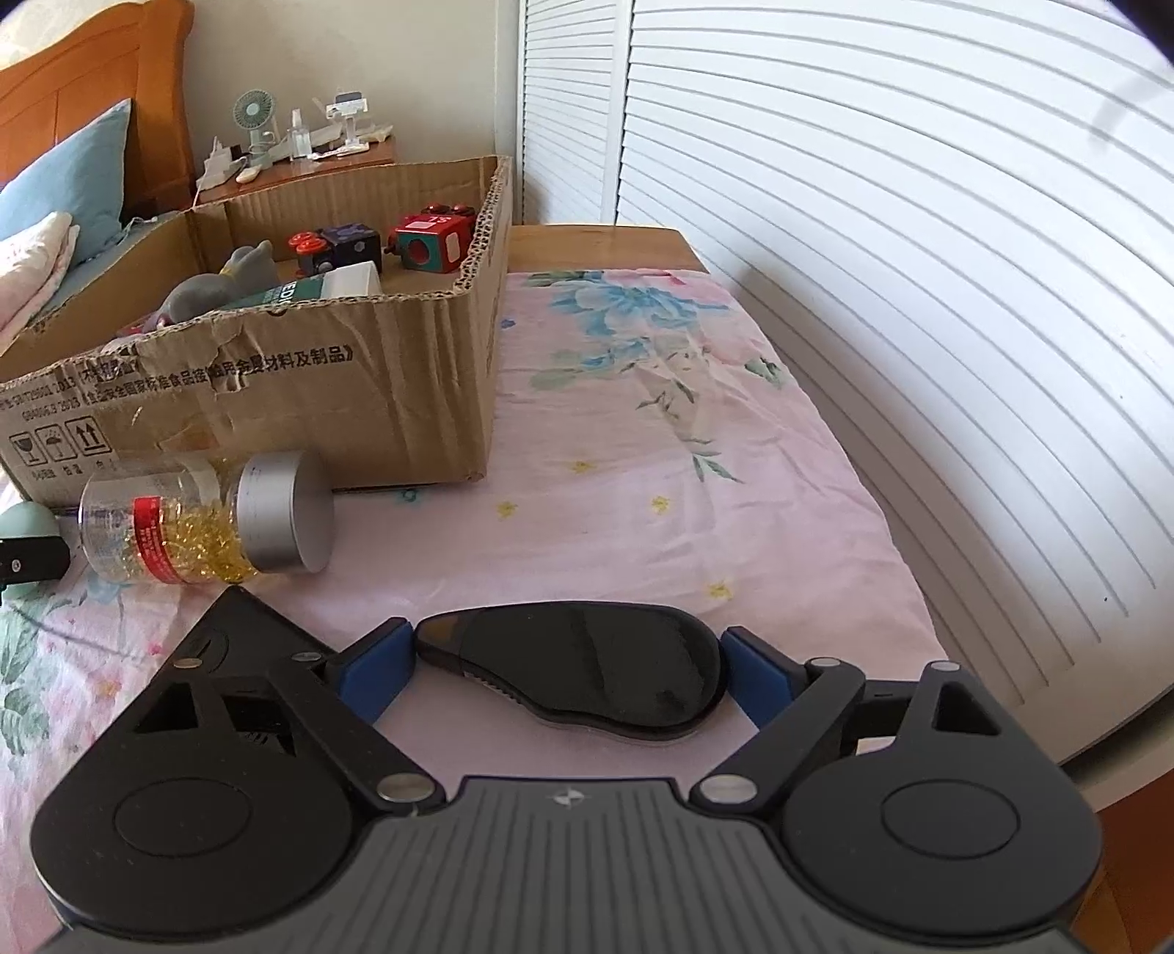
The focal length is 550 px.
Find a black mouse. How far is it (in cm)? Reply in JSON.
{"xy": [587, 660], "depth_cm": 11.8}
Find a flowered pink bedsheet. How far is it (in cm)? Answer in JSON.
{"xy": [660, 470], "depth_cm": 19.1}
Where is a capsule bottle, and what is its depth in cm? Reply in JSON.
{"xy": [205, 521], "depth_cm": 14.1}
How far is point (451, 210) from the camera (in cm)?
28.4
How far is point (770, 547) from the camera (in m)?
0.167
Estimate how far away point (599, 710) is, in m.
0.113
